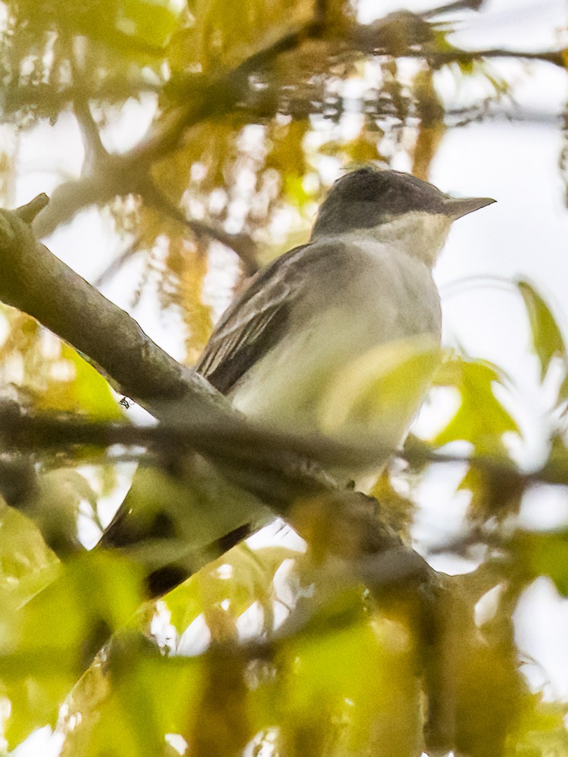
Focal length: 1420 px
grip width for the perched bird at (309, 358) = 72 millimeters.
depth at the perched bird at (309, 358) = 469 millimeters.
